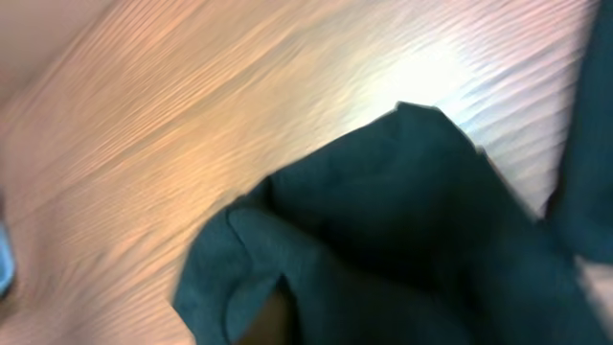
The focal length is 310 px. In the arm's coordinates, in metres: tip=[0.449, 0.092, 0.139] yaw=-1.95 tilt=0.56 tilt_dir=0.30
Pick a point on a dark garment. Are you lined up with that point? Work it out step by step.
Dark garment: at (386, 226)
Going straight down, the gripper lands at: (370, 223)
Offset right in the image ≈ 0.010 m
Offset up in the image ≈ -0.001 m
Image right, in the arm's axes = (cos(yaw), sin(yaw)) = (cos(-1.95), sin(-1.95)) = (-0.370, -0.929)
Image up, in the arm's axes = (-sin(yaw), cos(yaw)) = (0.929, -0.370)
Move = offset right × image right + offset up × image up = 0.010 × (-0.370, -0.929) + (-0.001) × (0.929, -0.370) = (-0.005, -0.009) m
Target = tip + move = (0.449, 0.092) + (-0.005, -0.009) = (0.444, 0.083) m
Length of the move = √((-0.005)² + (-0.009)²) = 0.010 m
Lined up (within 0.02 m)? 0.010 < 0.02, so yes
